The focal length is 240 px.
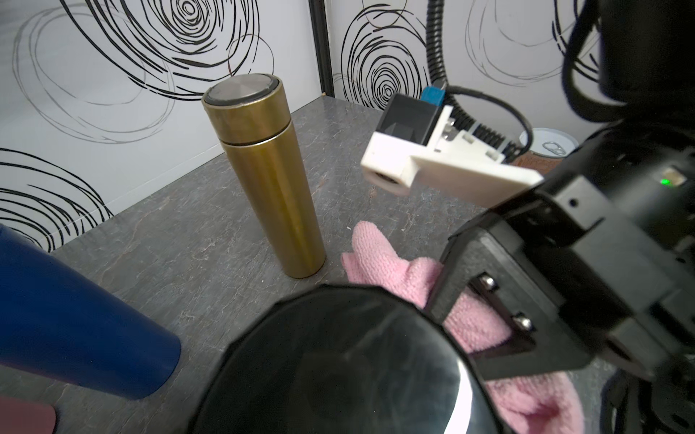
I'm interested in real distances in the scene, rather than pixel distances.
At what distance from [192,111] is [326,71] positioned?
39.2 centimetres

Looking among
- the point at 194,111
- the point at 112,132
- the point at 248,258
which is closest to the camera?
the point at 248,258

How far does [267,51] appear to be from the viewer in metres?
0.60

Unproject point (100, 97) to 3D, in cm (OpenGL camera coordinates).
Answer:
(-42.5, 20.0, -42.1)

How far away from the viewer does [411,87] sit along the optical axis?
60.3cm

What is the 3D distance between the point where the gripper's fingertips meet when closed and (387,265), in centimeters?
5.7

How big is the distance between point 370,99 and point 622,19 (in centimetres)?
65.9

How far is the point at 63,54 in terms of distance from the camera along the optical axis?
375 mm

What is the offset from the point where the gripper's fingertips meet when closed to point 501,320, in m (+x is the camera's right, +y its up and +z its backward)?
(0.076, 0.005, -0.022)

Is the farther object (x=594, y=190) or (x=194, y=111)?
(x=194, y=111)

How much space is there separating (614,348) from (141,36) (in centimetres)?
66.8

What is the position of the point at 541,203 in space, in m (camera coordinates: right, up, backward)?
(0.074, 0.006, -0.091)

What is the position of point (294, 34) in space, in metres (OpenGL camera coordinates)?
(-0.133, 0.451, -0.631)

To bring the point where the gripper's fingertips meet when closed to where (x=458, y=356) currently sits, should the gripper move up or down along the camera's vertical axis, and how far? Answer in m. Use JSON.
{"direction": "up", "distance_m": 0.021}

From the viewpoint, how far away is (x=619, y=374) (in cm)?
22.7

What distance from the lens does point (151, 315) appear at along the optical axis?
1.038 ft

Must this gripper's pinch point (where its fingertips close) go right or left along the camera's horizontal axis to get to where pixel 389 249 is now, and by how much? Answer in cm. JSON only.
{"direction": "right", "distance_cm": 2.7}

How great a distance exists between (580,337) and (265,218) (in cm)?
24.3

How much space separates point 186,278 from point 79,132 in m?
0.33

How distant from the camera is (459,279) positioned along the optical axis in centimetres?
11.4

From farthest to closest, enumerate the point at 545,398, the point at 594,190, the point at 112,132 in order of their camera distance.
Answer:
the point at 112,132
the point at 545,398
the point at 594,190

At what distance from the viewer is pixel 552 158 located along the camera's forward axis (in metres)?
0.35

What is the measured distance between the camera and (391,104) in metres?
0.14

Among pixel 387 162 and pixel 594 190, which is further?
pixel 387 162

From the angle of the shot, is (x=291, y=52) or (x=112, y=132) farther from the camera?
(x=291, y=52)

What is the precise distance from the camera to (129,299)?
33.5 centimetres

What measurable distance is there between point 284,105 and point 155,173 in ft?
1.57
